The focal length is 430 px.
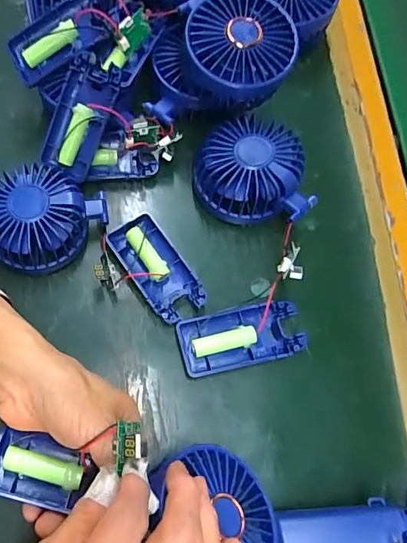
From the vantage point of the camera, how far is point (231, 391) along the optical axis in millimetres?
339

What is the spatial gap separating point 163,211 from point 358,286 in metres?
0.17

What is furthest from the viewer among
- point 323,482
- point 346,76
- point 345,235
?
point 346,76

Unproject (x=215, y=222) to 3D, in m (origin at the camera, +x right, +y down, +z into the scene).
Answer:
(0.006, -0.039, 0.389)

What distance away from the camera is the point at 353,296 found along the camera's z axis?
38.5 centimetres

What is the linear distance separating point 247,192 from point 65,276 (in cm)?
16.3

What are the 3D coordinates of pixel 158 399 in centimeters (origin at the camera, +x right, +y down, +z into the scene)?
(-3.7, 10.1, 32.8)

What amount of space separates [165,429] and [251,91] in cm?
26.4

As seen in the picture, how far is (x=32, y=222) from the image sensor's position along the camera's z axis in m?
0.31

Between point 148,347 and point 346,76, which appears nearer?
point 148,347

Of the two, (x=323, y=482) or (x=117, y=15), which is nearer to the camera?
(x=323, y=482)

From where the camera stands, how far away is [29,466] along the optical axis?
23.4 centimetres

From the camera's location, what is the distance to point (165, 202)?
394 millimetres

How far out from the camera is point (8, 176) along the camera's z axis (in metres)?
0.32

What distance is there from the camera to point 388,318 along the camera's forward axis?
379 mm

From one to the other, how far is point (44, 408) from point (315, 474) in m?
0.21

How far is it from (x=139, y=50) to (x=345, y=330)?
0.939 ft

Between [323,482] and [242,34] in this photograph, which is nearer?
[323,482]

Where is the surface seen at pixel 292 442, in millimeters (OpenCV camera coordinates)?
(63, 130, 333)

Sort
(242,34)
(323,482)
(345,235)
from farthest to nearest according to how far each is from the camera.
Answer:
(345,235), (242,34), (323,482)

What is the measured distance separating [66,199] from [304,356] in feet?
0.73

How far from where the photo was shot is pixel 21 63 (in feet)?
1.20

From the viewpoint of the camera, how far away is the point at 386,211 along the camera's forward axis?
419mm
